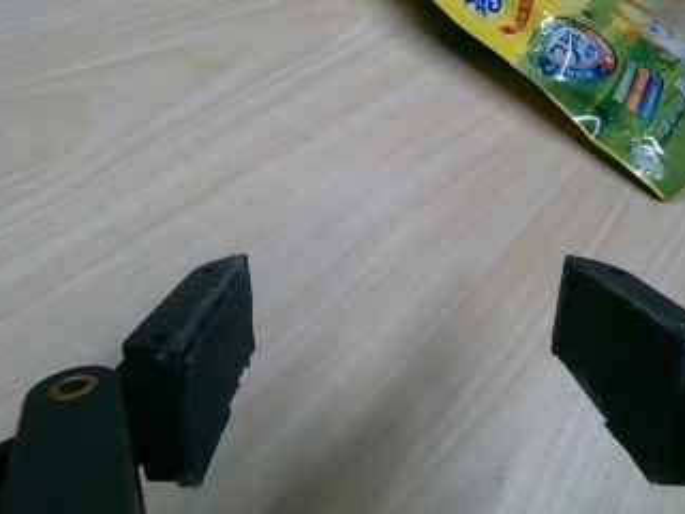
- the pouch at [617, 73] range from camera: 8.2 inches.
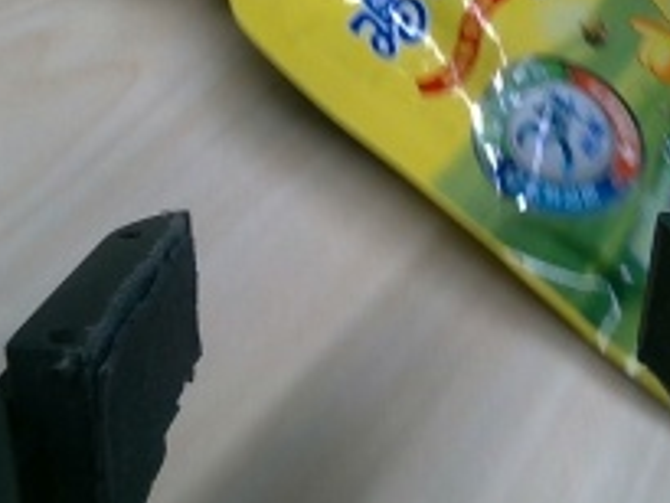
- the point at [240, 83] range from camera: 7.1 inches.
